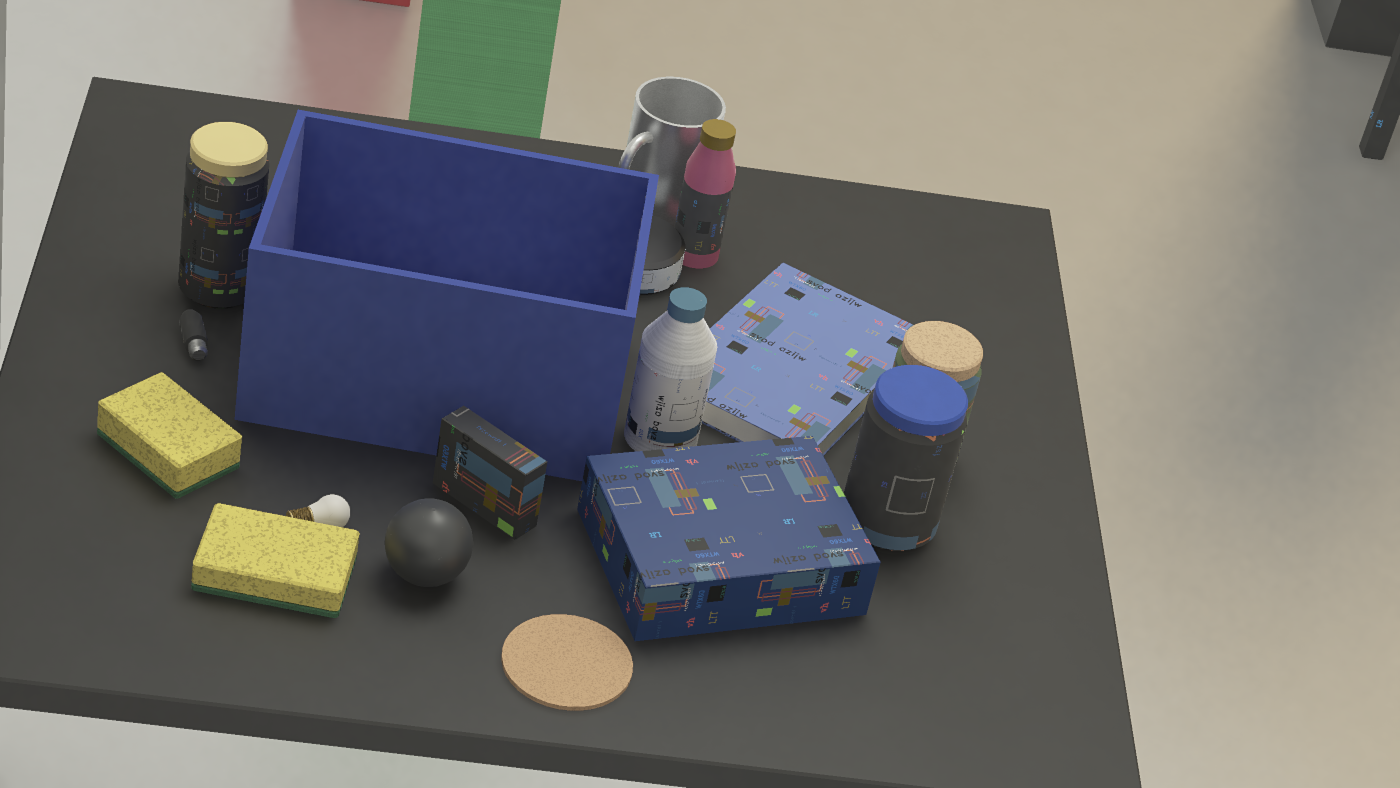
The estimated depth of the bottle near (672, 376) from the camera is 2.32 meters.
Of the pair the ball near (428, 542) and the surface at (1153, 491), the one farther out is the surface at (1153, 491).
The distance from the camera to the box near (489, 472) is 2.26 meters.
